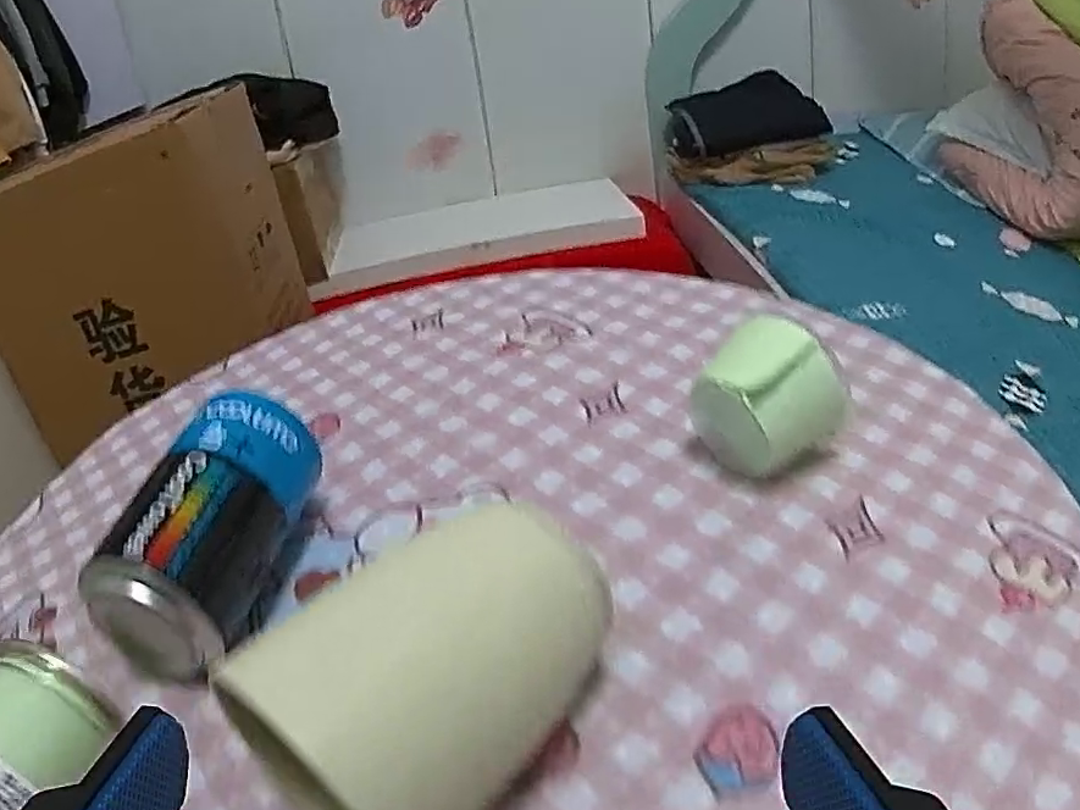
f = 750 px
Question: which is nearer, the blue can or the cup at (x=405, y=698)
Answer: The cup.

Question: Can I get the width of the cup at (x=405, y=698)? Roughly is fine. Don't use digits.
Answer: Seventy-two millimetres.

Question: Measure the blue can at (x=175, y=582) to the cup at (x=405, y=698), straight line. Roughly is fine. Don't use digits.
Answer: One hundred thirteen millimetres.

